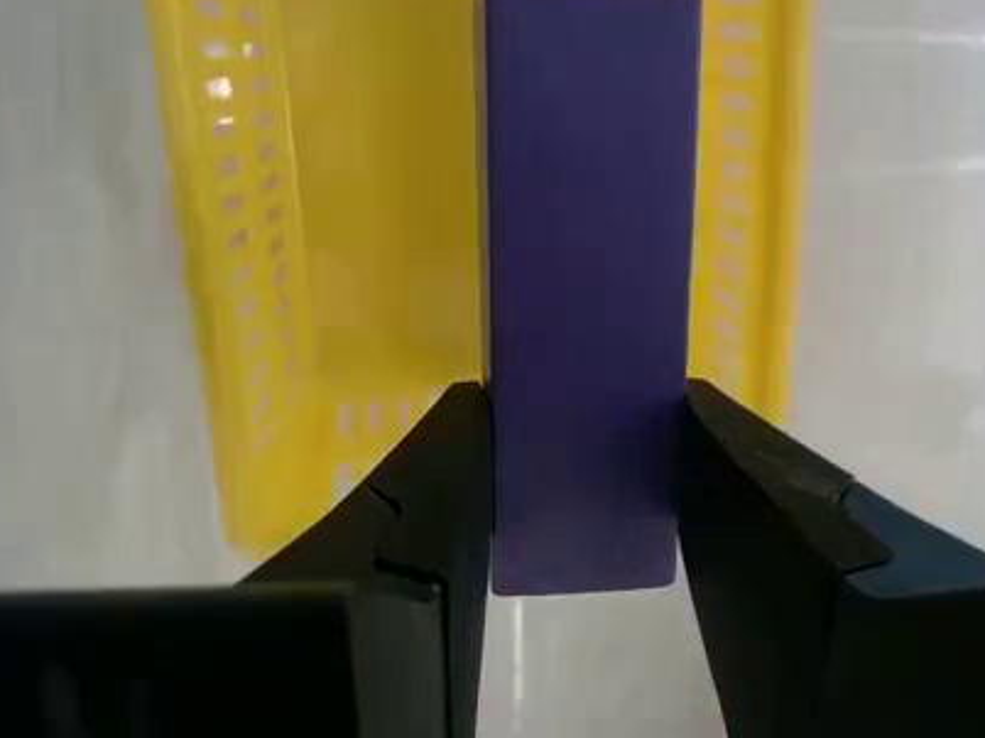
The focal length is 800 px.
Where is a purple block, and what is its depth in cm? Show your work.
Location: (589, 47)
Edges: (488, 289), (687, 289)
Size in pixels = 687 − 488 = 199 px
True size ≈ 2.3 cm
Distance = focal length × true size / size in pixels = 800 × 2.3 / 199 = 9.2 cm
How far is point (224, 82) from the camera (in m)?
0.14
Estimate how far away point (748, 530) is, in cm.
7.7
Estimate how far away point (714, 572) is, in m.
0.09
